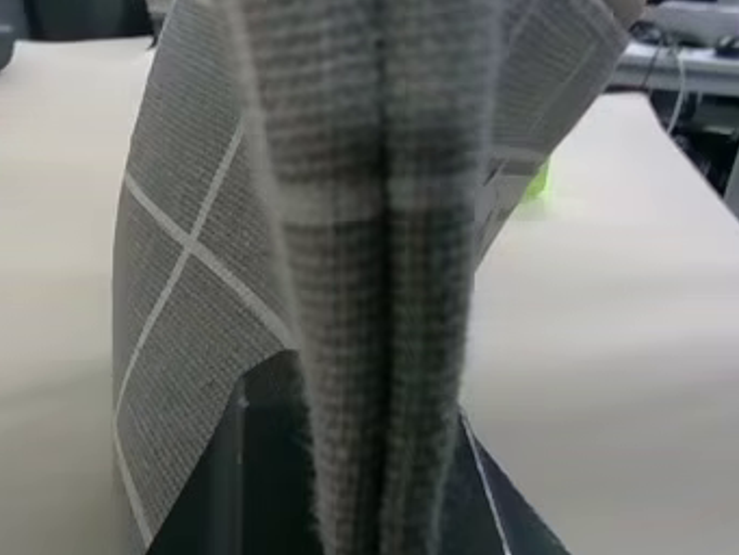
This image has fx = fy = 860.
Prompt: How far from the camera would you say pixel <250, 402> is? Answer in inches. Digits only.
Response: 3.0

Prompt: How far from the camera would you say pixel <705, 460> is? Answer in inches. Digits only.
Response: 8.4

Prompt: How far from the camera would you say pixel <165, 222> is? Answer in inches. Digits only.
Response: 4.6

